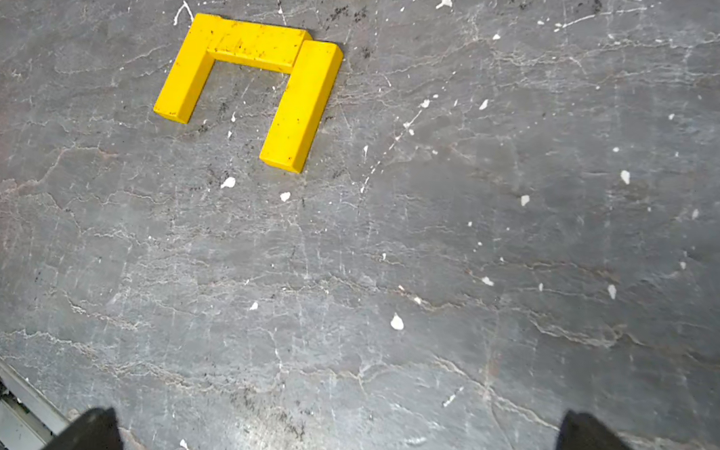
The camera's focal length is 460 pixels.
Query: how far away is the crossbar near (252, 43) from the camera in this shot
(in millimetres) A rough figure will do.
Result: 340
Query: Looking at this photo, what's the depth of the surface at (510, 162)? (in millimetres) A rough figure will do.
Result: 266
Query: How far into the scene is the surface at (186, 136), counting from the camera? (in millimetres) A rough figure will do.
Result: 362
